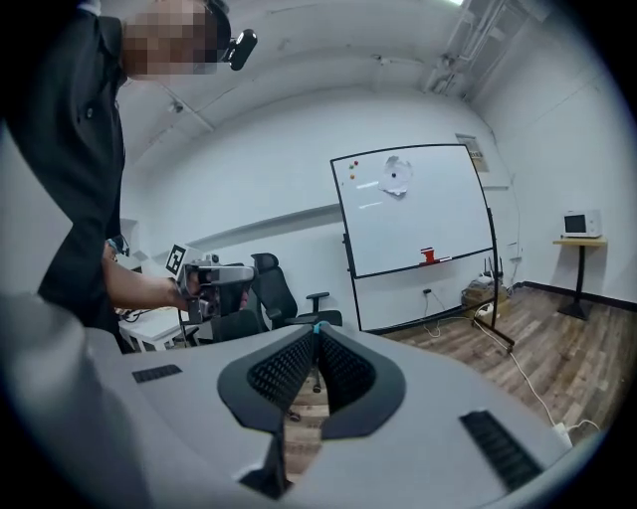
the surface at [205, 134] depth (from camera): 1.50 meters.
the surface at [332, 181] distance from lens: 1.39 meters.
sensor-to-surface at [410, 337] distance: 1.27 meters.
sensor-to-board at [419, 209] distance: 0.91 meters.
